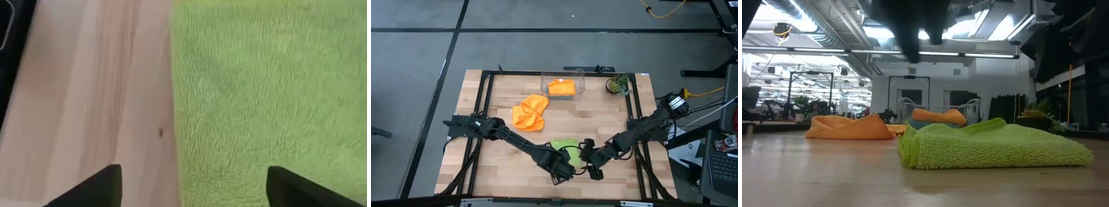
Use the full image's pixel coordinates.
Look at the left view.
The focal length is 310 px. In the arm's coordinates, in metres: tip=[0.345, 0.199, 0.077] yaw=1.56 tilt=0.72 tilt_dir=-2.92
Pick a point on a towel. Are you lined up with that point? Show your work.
Towel: at (304, 99)
Spot straight below the gripper: (217, 202)
Gap right in the image ≈ 0.057 m
Gap up in the image ≈ 0.064 m
Image right, in the arm's axes = (cos(yaw), sin(yaw)) = (cos(1.56), sin(1.56)) = (0.011, 1.000)
Image up, in the arm's axes = (-sin(yaw), cos(yaw)) = (-1.000, 0.011)
Move = gap right × image right + gap up × image up = 0.057 × (0.011, 1.000) + 0.064 × (-1.000, 0.011) = (-0.063, 0.058) m
New position = tip + move = (0.345, 0.199) + (-0.063, 0.058) = (0.282, 0.257) m
Distance to move = √((-0.063)² + 0.058²) = 0.086 m
Lined up (within 0.02 m)? 0.086 ≥ 0.02, so no
